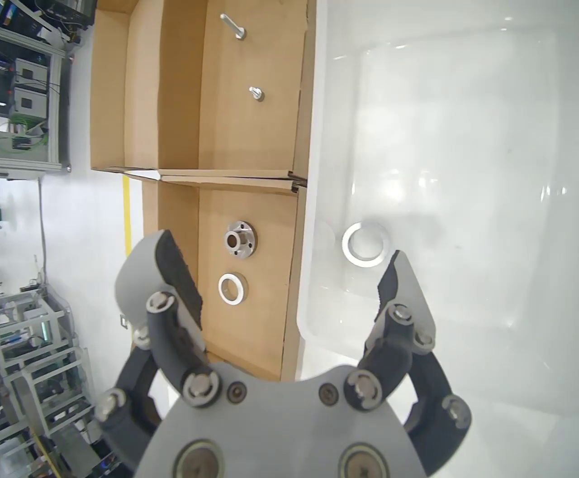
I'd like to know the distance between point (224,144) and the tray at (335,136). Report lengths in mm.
165
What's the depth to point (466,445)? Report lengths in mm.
213
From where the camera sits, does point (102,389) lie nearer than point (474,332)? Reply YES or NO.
NO
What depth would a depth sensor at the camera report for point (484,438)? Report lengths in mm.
204
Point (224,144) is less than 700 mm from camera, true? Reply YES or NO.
YES
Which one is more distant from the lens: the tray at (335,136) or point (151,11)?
point (151,11)
